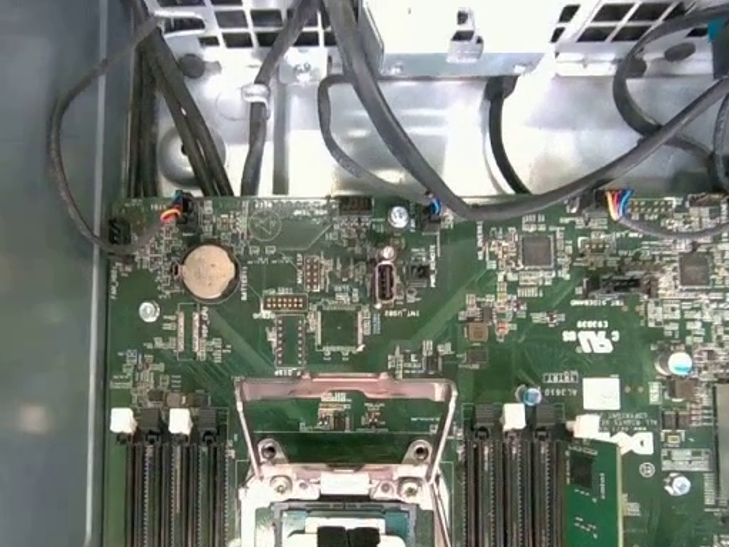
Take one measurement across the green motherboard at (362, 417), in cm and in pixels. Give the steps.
Physical size ≈ 21.7 cm
Endpoints: (109, 414), (716, 422)
Size in the image = sqrt((716 - 109)^2 + (422 - 414)^2) = 607 px
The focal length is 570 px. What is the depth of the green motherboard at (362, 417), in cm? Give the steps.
Depth = focal length * physical size / size in the image = 570 * 21.7 / 607 = 20.4 cm
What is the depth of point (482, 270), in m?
0.211
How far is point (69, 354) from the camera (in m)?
0.191
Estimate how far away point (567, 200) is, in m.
0.212
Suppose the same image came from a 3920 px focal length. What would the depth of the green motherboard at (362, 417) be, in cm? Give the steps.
Depth = focal length * physical size / size in the image = 3920 * 21.7 / 607 = 140.1 cm
